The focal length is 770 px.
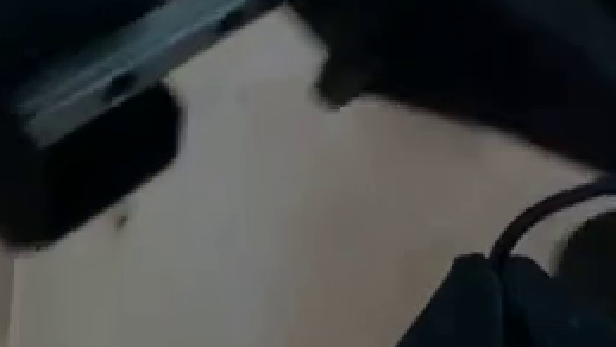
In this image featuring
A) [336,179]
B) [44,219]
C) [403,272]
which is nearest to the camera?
[44,219]

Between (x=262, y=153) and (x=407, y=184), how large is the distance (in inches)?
2.25

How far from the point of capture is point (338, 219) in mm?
274

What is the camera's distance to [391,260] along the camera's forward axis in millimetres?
261

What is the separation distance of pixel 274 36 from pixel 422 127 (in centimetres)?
8.1

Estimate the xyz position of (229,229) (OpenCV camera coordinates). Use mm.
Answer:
(-27, 20, 280)

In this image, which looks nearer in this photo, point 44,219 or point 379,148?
point 44,219

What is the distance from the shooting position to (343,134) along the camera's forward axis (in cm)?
29.5

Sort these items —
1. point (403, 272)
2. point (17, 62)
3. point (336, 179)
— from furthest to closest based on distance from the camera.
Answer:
point (336, 179) → point (403, 272) → point (17, 62)

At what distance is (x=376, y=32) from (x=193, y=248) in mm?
165

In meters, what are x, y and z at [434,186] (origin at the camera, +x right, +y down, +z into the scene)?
(0.046, 0.005, 0.274)

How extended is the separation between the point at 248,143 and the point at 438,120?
0.240 ft

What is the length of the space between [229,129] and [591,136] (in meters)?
0.19

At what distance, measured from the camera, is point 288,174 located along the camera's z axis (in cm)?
28.9

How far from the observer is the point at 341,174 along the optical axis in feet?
0.93

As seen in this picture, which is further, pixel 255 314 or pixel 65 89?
pixel 255 314

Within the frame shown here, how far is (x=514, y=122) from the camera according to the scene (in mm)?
137

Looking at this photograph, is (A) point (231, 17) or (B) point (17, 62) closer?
(B) point (17, 62)

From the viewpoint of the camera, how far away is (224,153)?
30.0cm

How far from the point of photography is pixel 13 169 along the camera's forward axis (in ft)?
0.33

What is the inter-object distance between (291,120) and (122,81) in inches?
7.61

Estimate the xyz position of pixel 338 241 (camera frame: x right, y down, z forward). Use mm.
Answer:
(12, 23, 269)

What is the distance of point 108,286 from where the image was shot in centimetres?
27.5
